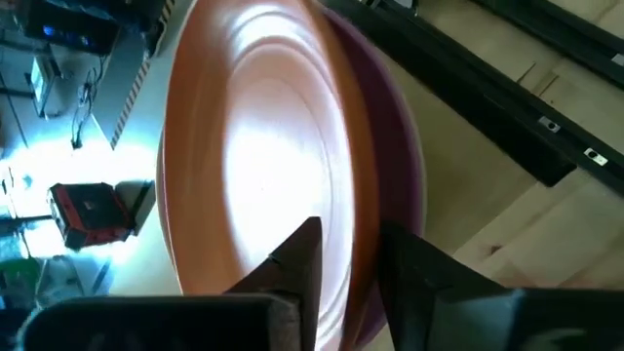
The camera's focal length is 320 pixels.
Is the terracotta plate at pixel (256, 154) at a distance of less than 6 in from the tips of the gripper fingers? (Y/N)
Y
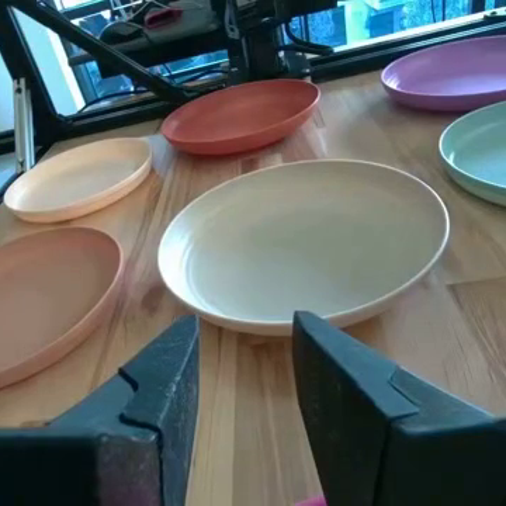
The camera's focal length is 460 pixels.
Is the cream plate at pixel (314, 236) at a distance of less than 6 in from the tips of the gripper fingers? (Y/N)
N
